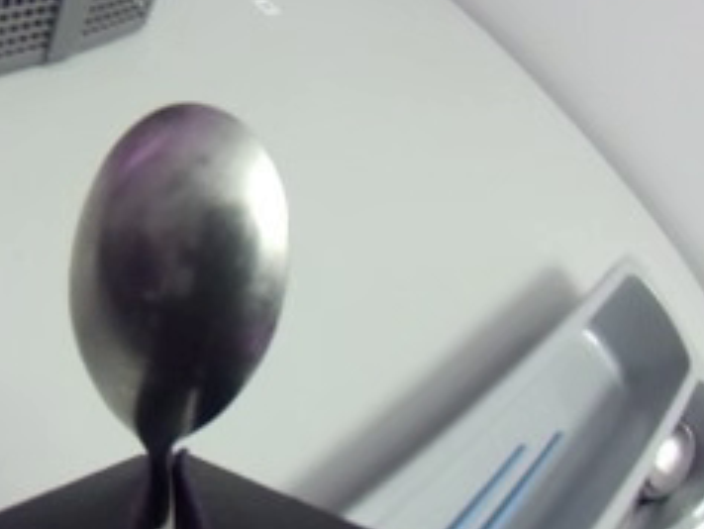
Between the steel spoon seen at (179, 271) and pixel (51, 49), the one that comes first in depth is the steel spoon seen at (179, 271).
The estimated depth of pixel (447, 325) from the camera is 38.0 cm.
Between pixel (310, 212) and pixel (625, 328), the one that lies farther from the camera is pixel (625, 328).
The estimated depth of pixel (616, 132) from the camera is 64.0 cm.
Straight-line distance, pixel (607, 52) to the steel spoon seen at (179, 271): 62.6 cm.
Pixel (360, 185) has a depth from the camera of 40.7 cm.
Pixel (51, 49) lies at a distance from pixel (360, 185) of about 19.5 cm.
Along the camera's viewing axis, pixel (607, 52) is 61.2 cm out.
